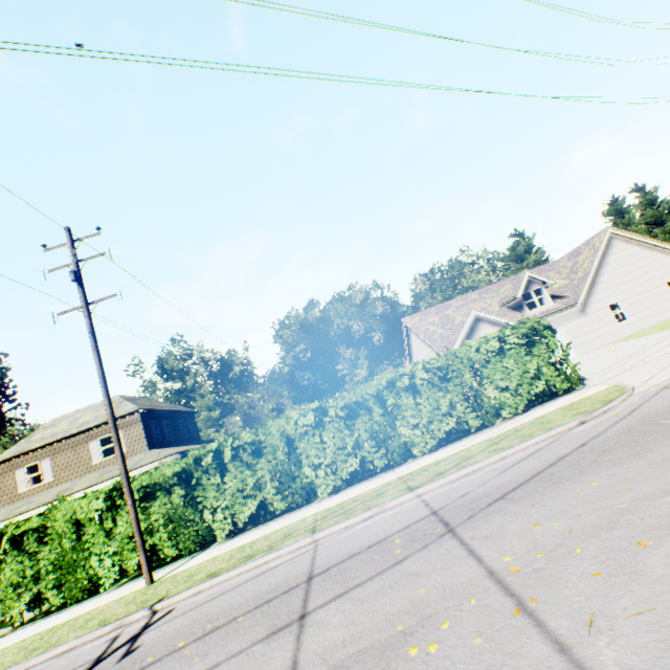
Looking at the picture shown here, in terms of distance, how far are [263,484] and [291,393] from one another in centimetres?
5235

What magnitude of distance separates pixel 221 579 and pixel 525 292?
25.0m

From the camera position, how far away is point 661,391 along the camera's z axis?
877 cm

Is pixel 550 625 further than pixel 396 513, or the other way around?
pixel 396 513

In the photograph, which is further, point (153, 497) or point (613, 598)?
point (153, 497)

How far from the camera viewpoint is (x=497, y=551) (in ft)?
15.5

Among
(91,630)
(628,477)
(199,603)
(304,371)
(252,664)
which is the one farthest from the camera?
(304,371)

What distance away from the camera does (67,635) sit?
26.3ft

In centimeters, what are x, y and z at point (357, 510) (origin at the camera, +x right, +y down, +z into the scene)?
(58, 456, 870)

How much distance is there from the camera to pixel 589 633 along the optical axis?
296 cm

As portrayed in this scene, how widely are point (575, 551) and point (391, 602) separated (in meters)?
2.43

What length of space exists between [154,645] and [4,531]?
9014 mm

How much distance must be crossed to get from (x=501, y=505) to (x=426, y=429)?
6.40 meters

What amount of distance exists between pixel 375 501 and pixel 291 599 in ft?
11.7

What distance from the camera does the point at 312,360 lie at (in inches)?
2297

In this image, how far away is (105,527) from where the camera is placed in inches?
491

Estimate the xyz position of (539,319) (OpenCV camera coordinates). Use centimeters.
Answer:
(819, -61, 1341)

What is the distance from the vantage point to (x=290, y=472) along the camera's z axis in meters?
11.9

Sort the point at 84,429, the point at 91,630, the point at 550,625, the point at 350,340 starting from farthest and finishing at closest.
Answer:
the point at 350,340 → the point at 84,429 → the point at 91,630 → the point at 550,625

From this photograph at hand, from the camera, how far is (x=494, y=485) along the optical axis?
7.09 m

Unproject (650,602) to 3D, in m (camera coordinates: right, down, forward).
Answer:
(2.85, 2.42, 3.03)

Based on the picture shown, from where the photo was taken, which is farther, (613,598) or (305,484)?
(305,484)

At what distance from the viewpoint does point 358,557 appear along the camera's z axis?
20.6 feet
